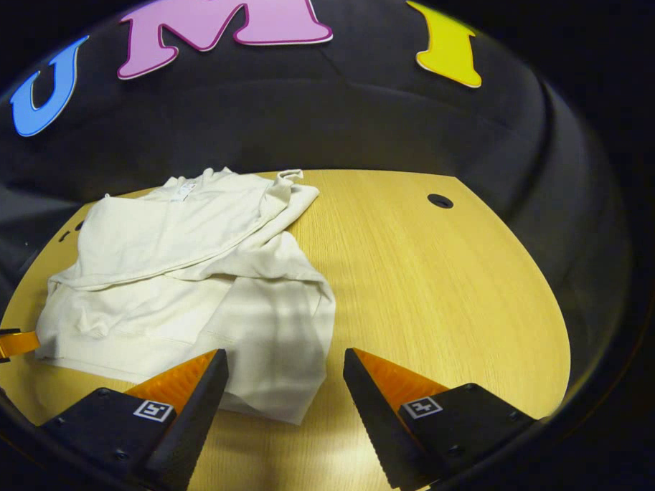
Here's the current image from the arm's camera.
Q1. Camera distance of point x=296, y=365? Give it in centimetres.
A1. About 17.7 centimetres.

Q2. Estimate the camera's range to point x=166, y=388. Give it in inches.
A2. About 2.8 inches.

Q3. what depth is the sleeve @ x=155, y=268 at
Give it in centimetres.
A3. Looks like 24.1 centimetres.

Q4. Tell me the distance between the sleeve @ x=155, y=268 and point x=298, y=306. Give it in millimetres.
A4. ~199 millimetres

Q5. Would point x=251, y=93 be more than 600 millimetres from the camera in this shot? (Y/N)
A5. N

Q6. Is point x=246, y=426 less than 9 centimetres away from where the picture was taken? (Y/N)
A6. N

